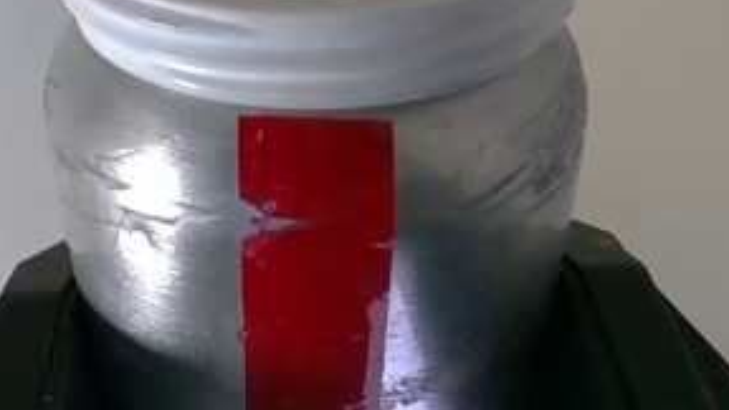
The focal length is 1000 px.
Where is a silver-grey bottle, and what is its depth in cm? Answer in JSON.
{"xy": [317, 236], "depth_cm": 7.9}
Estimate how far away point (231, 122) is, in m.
0.08
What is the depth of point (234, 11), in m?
0.07
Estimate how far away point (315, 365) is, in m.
0.09
